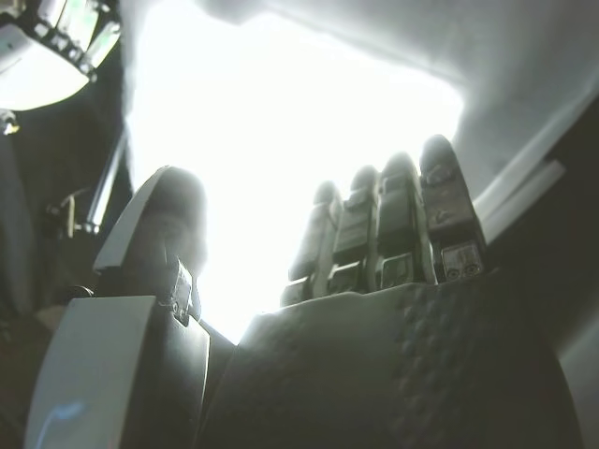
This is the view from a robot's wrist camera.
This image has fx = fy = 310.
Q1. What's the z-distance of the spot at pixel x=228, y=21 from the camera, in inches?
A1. Approx. 15.6in.

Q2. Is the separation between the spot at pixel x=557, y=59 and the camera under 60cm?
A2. Yes.

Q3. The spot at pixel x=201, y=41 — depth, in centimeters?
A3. Approx. 42.0cm.

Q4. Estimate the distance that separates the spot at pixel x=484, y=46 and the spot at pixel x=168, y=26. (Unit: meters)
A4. Approx. 0.413m.

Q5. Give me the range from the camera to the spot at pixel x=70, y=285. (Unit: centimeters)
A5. Approx. 70.3cm.

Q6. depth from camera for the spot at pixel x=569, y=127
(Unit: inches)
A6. Approx. 11.5in.

